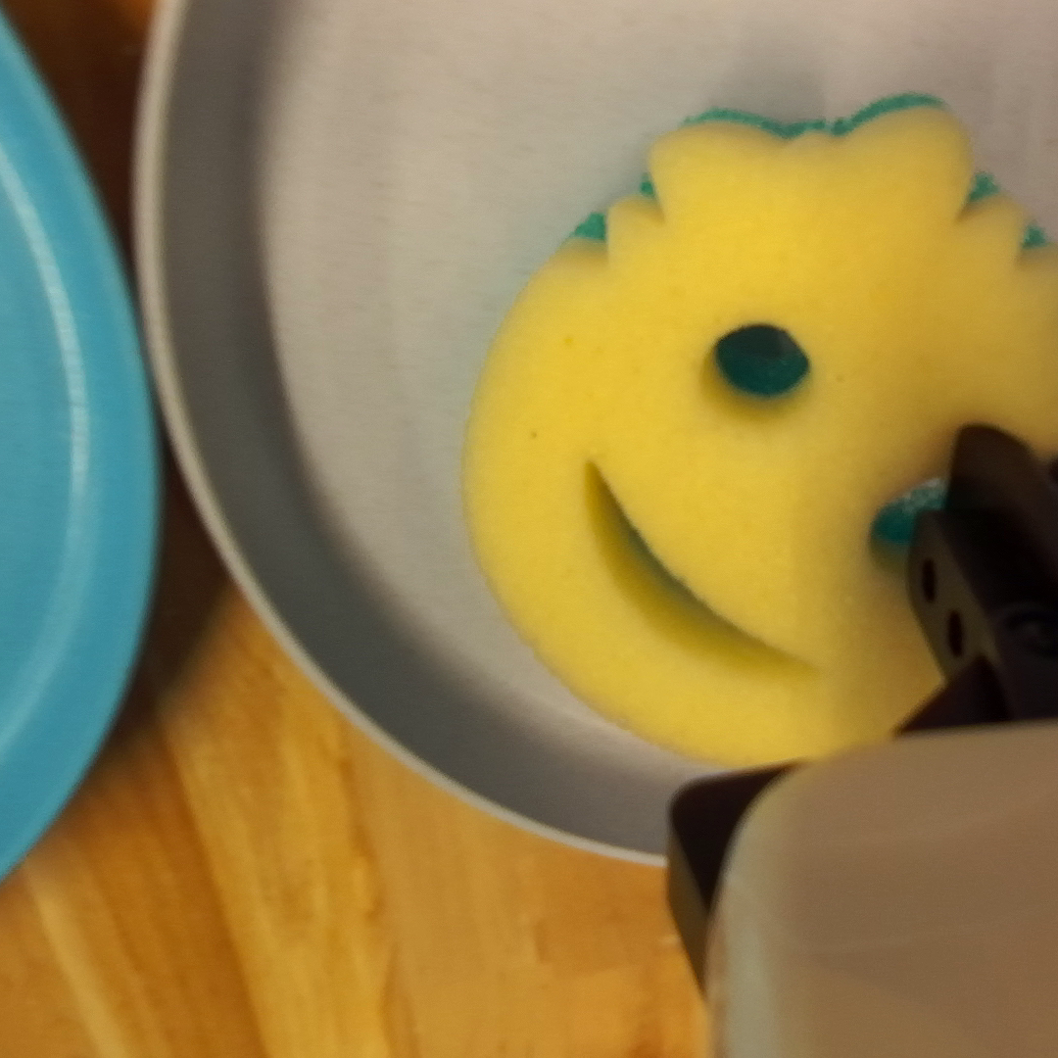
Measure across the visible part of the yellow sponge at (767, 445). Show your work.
True size ≈ 9.7 cm
Edges: (557, 674), (999, 194)
Size in pixels = √((999 − 557)² + (674 − 194)²) = 653 px
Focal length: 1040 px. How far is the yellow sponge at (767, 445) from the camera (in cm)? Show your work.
Distance = focal length × true size / size in pixels = 1040 × 9.7 / 653 = 15.4 cm
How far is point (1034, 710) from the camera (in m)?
0.100
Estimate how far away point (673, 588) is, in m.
0.169
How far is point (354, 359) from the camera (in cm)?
18.5
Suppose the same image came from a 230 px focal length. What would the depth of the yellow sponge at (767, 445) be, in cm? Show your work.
Distance = focal length × true size / size in pixels = 230 × 9.7 / 653 = 3.4 cm
